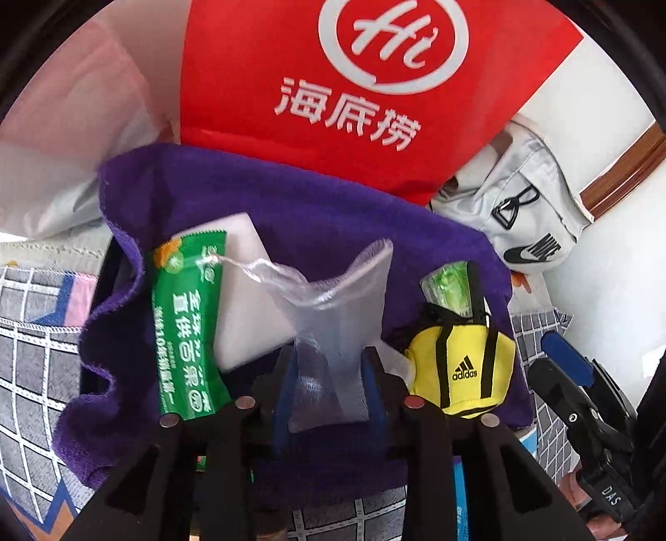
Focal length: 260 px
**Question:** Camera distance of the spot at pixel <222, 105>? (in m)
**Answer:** 0.121 meters

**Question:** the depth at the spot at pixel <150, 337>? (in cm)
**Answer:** 10.8 centimeters

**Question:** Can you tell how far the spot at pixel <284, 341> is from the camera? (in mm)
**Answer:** 126 millimeters

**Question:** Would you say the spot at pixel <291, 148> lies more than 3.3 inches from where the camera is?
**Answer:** Yes

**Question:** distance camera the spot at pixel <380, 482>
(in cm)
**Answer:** 11.1 centimeters

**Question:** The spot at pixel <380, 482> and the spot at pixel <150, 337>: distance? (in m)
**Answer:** 0.147 meters

